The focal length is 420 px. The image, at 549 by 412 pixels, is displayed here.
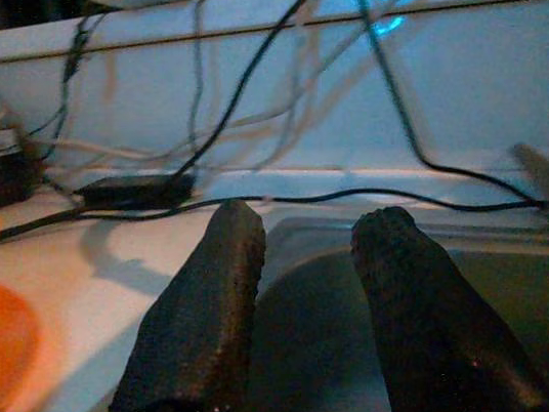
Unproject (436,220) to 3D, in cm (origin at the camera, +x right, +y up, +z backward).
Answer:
(15.0, -1.3, -37.3)

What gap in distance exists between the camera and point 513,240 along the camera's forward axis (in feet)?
1.07

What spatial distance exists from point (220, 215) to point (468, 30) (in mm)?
328

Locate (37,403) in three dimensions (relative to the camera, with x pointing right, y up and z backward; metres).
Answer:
(-0.113, -0.094, -0.202)

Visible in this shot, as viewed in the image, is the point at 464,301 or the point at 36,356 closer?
the point at 464,301

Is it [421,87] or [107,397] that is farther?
[421,87]

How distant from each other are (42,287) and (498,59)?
1.340ft

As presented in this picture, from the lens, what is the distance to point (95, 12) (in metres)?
0.47

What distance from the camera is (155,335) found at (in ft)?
0.21

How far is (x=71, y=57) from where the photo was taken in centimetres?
49.6

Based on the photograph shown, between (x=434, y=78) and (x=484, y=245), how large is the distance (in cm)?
14.9

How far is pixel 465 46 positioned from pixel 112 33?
0.38 m

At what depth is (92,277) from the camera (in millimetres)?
330

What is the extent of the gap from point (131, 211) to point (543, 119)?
426 mm

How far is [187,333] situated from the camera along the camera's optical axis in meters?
0.06

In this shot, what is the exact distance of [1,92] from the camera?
58.5cm

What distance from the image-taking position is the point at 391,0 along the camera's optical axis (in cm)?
33.9

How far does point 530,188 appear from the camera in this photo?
358mm

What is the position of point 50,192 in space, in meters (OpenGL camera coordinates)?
(-0.313, 0.020, -0.580)

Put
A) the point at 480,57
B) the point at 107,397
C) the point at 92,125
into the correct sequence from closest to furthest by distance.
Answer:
the point at 107,397
the point at 480,57
the point at 92,125

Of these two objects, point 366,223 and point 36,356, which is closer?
point 366,223

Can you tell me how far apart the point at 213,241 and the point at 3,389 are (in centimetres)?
18.1

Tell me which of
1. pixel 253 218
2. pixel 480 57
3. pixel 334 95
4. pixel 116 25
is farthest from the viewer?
pixel 116 25
